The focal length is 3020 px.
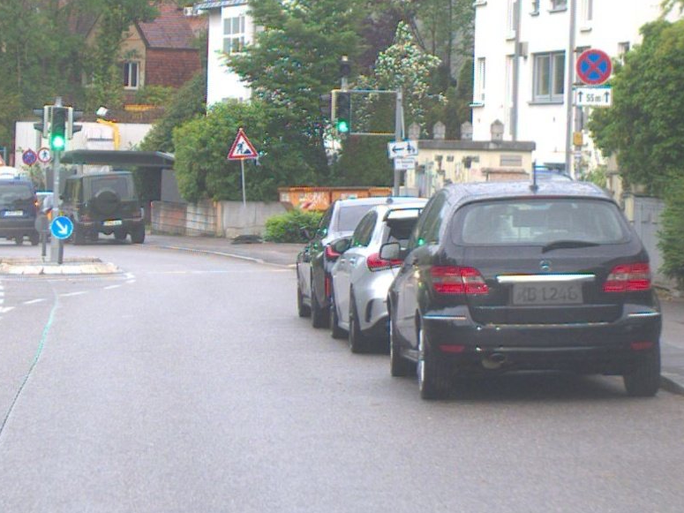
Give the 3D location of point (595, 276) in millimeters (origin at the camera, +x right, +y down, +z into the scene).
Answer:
(1826, 145, 21963)

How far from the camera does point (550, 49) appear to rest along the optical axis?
79044mm

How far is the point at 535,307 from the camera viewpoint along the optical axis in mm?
21748

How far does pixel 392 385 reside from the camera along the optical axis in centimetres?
2454

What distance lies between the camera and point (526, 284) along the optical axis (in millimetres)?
21888

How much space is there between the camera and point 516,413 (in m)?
21.0

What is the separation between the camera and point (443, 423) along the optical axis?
67.0 ft

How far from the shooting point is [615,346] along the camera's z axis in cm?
2194

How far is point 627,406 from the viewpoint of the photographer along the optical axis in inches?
862

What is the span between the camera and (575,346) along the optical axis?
21.9 metres

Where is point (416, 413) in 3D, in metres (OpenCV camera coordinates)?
(0.51, 1.08, 20.98)
